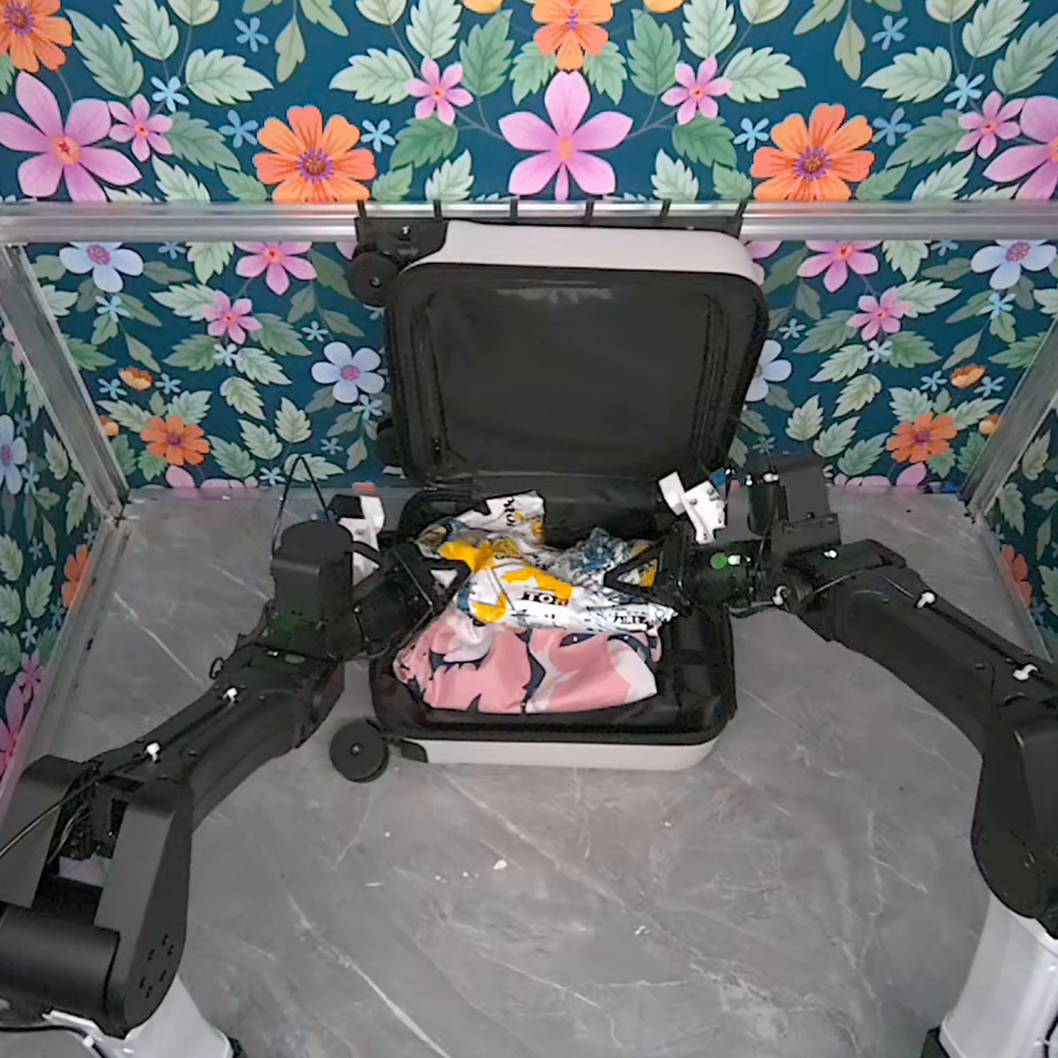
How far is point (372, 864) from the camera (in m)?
0.907
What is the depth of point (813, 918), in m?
0.871
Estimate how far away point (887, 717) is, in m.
1.012
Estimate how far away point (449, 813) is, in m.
0.937
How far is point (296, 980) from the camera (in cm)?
83.6
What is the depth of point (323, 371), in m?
1.108
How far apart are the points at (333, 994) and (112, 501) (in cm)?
73.5
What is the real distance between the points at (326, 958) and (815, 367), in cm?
87.0
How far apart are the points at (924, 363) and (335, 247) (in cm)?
71.2
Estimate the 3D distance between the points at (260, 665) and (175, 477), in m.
0.656
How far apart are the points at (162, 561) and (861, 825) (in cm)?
88.5
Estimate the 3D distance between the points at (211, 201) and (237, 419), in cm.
29.6
